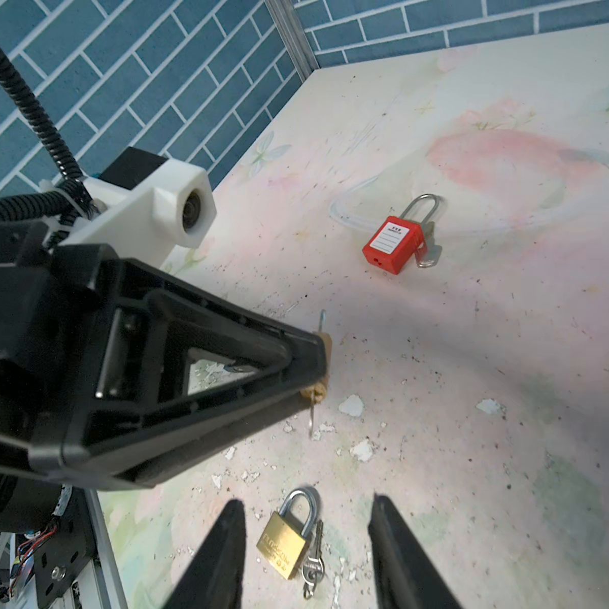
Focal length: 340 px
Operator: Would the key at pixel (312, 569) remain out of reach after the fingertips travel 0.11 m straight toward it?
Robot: yep
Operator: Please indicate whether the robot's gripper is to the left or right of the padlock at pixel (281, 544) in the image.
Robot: right
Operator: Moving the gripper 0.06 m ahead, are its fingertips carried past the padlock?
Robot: nope
